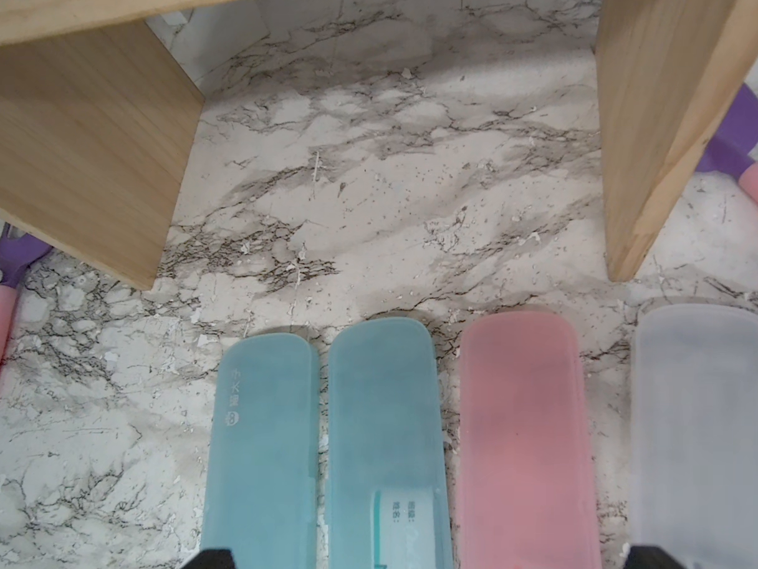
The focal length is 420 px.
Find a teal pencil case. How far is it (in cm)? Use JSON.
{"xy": [262, 474], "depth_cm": 28.3}
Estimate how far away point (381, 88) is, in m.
0.380
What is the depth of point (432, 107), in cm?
36.1
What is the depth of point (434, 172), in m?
0.340
